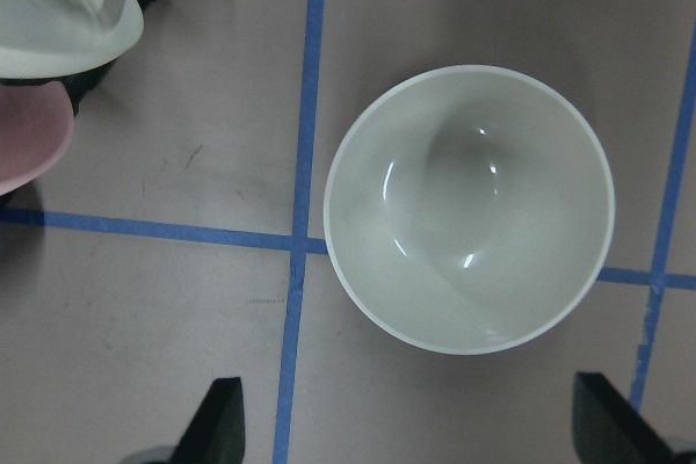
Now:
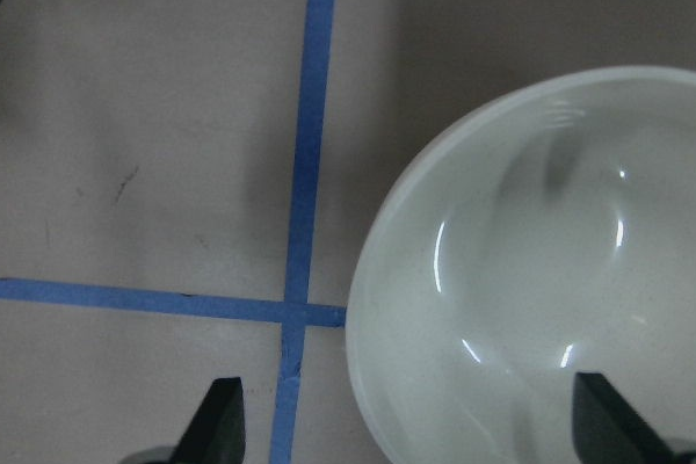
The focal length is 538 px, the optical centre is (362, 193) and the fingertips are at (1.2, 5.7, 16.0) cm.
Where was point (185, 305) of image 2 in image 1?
[227, 238]
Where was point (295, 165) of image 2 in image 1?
[298, 143]
